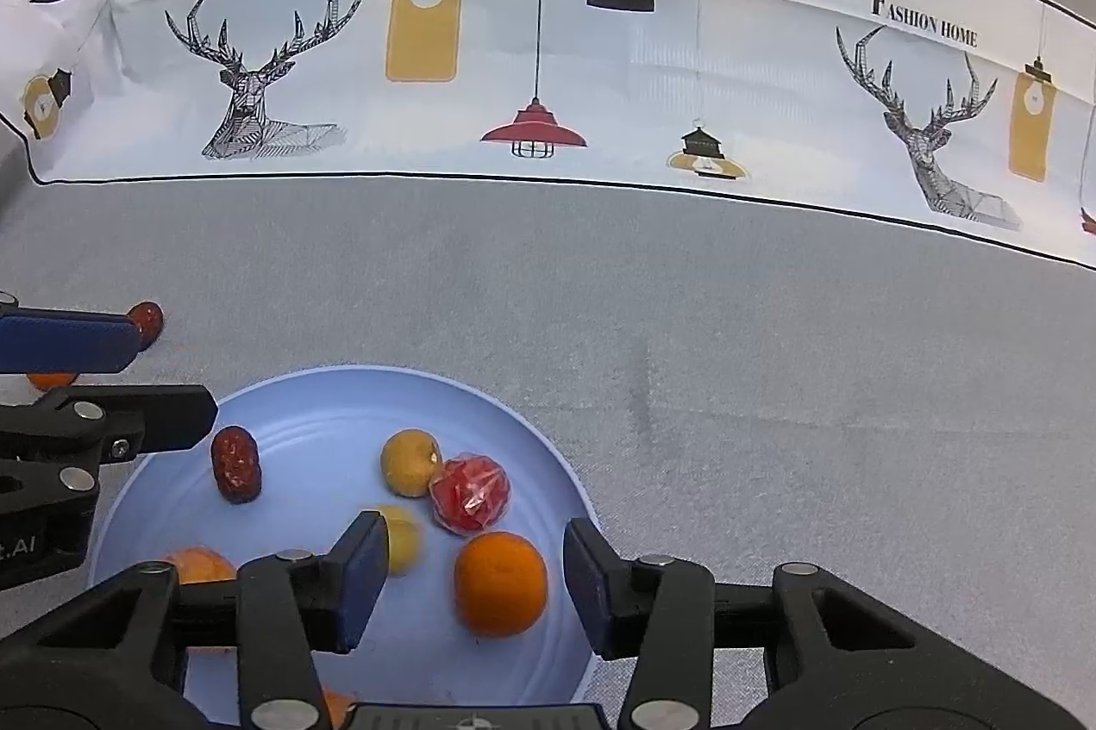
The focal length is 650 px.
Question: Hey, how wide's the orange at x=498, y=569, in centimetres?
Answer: 3.3 centimetres.

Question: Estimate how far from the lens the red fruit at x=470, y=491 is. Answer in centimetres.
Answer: 24.7 centimetres.

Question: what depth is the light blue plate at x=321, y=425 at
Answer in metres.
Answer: 0.291 metres.

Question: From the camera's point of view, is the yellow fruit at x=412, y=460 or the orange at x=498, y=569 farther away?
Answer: The yellow fruit.

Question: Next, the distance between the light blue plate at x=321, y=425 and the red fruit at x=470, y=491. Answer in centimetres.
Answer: 8.5 centimetres.

